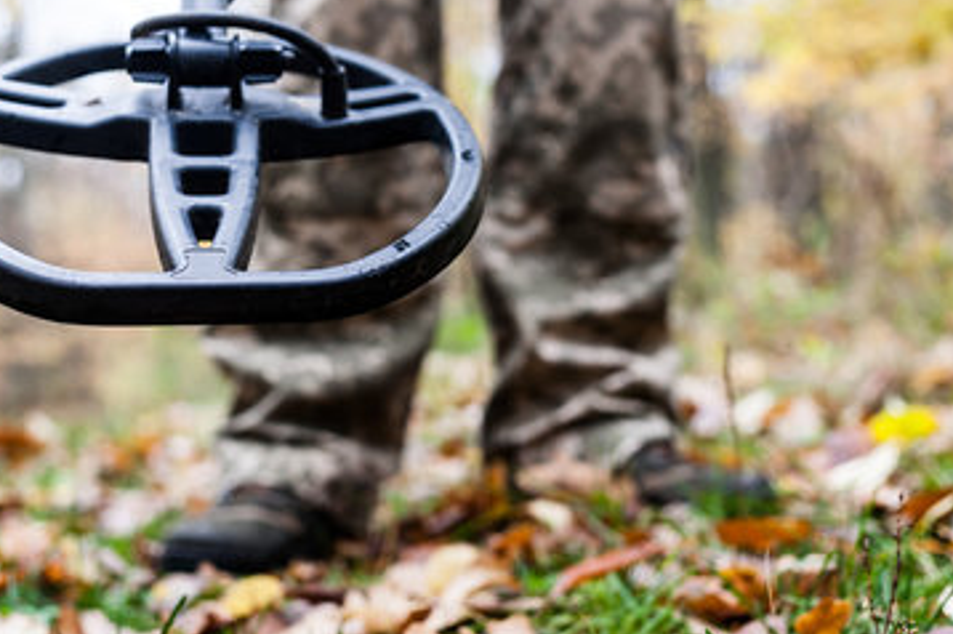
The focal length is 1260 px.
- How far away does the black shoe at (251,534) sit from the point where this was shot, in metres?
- Roughly 1.303 m.
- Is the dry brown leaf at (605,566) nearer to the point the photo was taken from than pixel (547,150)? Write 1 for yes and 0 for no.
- 1
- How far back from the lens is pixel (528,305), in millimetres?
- Roughly 1646 mm.
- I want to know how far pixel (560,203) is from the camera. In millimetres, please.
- Roughly 1663 mm.
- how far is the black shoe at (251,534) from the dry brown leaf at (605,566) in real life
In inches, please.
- Roughly 15.3 in.
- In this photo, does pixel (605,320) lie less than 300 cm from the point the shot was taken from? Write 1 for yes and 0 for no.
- 1
